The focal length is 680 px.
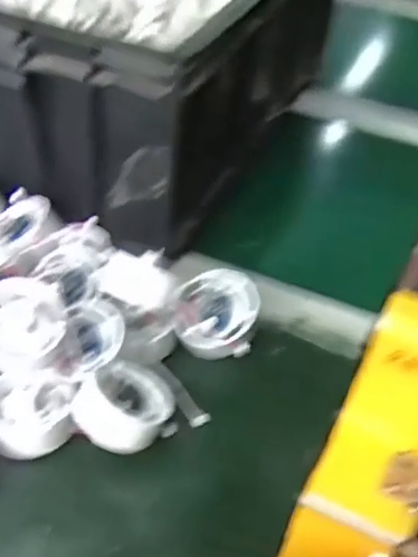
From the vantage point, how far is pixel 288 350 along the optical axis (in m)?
0.48

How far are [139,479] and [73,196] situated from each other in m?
0.23

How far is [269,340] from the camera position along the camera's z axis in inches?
18.88

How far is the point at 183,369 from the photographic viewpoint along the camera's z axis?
18.70 inches

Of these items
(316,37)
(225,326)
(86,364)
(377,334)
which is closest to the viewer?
(377,334)

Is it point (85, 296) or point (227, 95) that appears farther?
point (227, 95)

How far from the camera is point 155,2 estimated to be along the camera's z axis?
0.65 metres

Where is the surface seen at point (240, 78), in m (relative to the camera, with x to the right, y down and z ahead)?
(0.024, -0.159, 0.577)

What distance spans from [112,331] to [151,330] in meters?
0.04

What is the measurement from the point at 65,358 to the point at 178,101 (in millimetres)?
180

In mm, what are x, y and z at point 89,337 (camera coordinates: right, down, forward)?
(-77, 38, 432)

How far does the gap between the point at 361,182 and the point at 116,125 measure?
33.3cm

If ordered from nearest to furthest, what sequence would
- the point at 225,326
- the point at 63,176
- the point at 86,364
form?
the point at 86,364 < the point at 225,326 < the point at 63,176

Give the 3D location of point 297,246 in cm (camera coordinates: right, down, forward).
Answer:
(9.5, -3.3, 75.7)

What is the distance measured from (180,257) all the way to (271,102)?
23.4cm

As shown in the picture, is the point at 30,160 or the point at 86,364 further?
the point at 30,160

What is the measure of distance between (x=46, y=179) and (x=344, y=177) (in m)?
0.35

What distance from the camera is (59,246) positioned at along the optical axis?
49.9 centimetres

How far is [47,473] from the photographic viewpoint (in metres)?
0.39

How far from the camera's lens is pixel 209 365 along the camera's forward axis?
0.47 m

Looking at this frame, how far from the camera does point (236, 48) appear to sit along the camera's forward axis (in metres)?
0.52

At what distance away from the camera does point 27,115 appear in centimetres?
49.2

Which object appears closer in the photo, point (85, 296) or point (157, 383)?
point (157, 383)
